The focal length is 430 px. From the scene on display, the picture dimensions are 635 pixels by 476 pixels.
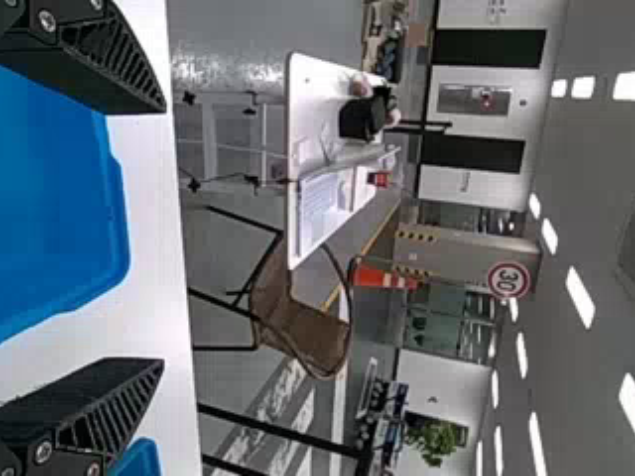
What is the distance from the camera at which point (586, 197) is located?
5.440 metres

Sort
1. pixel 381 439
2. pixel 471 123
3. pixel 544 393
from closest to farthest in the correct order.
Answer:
1. pixel 544 393
2. pixel 381 439
3. pixel 471 123

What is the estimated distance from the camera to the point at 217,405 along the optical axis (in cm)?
245.9

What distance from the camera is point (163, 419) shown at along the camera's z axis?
0.659 meters

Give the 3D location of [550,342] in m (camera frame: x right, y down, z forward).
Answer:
(3.274, 1.466, 5.972)

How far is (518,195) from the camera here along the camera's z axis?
359.41 inches

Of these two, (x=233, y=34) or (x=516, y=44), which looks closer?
(x=233, y=34)

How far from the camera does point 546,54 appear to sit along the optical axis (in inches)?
316.30

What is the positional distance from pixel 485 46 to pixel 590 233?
498.8cm

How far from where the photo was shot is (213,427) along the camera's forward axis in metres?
2.448

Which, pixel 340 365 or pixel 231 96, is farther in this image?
pixel 340 365

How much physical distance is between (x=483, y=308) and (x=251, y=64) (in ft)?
28.950

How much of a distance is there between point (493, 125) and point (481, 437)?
6.343 meters

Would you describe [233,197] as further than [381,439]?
No

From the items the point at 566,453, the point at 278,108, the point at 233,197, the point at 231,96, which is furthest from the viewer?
the point at 566,453

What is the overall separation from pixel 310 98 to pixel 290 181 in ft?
0.862

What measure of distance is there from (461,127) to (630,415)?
681.2 centimetres

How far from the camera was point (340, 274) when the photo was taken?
6.882ft

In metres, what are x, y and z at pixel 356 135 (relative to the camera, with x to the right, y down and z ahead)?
(0.137, -0.363, 1.522)

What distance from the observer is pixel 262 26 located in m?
2.330

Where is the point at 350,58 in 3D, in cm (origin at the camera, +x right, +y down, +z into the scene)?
(29.6, -163.1, 387.5)

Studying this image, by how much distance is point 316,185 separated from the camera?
4.351 feet

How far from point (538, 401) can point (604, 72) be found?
455.1 cm
